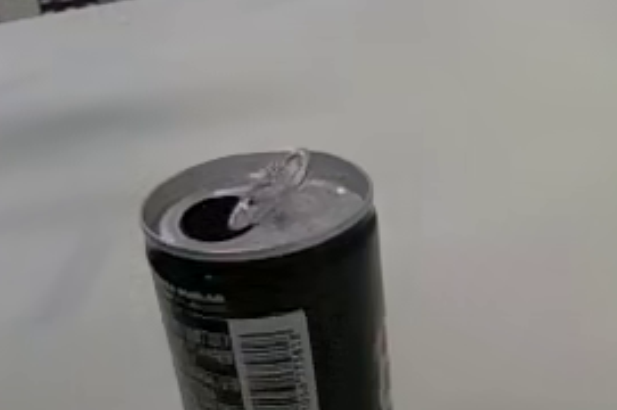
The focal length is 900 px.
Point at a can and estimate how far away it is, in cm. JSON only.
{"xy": [272, 308], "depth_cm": 18.5}
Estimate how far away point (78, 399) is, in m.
0.313
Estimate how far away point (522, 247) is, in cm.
38.3
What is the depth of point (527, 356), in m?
0.316
